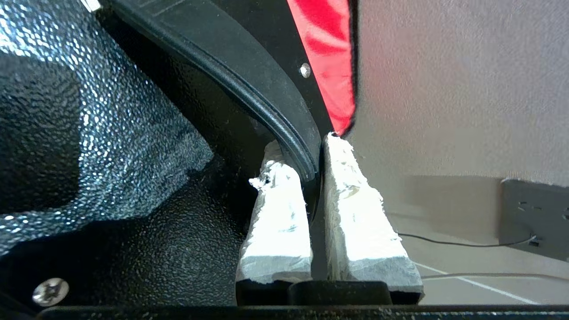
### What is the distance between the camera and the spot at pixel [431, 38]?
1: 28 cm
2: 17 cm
1

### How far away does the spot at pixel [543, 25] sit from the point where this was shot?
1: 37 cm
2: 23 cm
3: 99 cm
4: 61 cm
2

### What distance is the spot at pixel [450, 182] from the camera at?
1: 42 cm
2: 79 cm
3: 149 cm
1

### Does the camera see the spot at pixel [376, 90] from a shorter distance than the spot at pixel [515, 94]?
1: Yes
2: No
2

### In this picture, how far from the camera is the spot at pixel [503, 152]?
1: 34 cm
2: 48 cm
1

